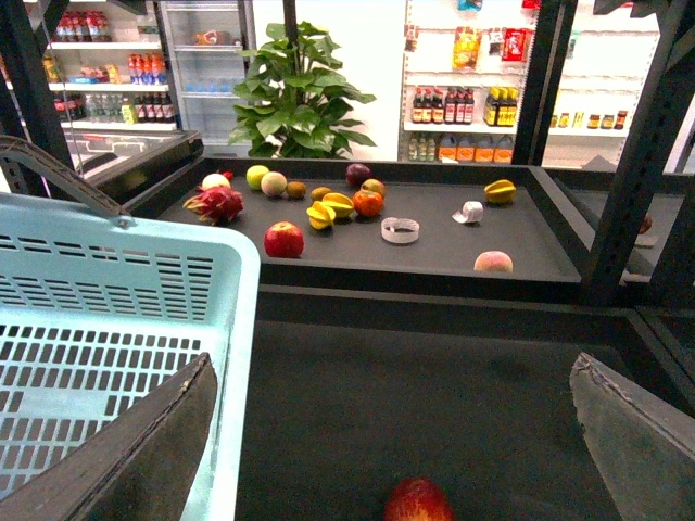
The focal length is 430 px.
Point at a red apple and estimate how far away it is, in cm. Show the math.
Pixel: (282, 239)
Edges: (264, 239), (304, 239)
Size in pixels = 304 - 264 = 40 px
Physical size ≈ 9.6 cm
Depth = focal length * physical size / size in pixels = 430 * 9.6 / 40 = 103.2 cm
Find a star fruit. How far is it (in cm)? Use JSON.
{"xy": [501, 191], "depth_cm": 136.2}
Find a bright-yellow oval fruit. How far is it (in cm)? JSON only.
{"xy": [336, 203], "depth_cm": 124.3}
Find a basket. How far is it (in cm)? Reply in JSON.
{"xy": [109, 327], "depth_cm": 50.2}
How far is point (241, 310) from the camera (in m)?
0.367
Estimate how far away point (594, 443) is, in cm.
9.2
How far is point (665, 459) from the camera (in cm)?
7.3
